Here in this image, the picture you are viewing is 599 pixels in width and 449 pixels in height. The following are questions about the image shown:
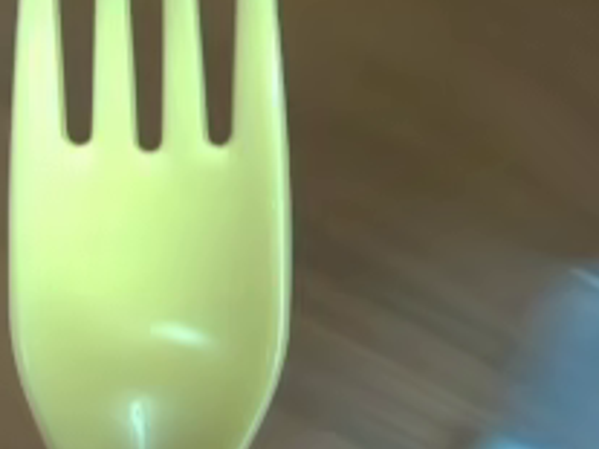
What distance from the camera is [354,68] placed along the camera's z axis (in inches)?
12.37

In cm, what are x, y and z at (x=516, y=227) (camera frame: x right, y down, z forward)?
(7.5, 0.1, 34.8)

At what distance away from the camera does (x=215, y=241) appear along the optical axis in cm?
8.8

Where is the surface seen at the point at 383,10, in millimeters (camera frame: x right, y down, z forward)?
(26, -71, 321)

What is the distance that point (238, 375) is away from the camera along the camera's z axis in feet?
0.291

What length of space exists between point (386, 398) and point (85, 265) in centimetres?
24.0

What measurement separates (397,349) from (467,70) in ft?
0.326

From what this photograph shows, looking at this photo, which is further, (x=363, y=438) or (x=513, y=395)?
(x=513, y=395)

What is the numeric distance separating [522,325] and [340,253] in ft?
0.263

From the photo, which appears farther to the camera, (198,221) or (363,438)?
(363,438)

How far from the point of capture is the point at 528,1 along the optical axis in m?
0.355

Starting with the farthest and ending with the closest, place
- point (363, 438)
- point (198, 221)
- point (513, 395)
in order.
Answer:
point (513, 395) > point (363, 438) > point (198, 221)

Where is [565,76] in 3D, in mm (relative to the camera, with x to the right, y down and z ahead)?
(95, -53, 363)

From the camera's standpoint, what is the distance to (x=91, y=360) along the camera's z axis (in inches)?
3.38

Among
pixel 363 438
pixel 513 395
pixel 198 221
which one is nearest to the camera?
pixel 198 221

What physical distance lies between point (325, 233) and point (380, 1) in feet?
0.262

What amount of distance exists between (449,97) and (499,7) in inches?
1.56

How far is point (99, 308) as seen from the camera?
0.086 metres

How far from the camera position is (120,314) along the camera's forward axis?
0.282ft

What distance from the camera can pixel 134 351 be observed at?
0.281ft

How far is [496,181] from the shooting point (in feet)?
1.127

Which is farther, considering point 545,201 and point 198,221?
point 545,201

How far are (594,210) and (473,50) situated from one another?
78 millimetres
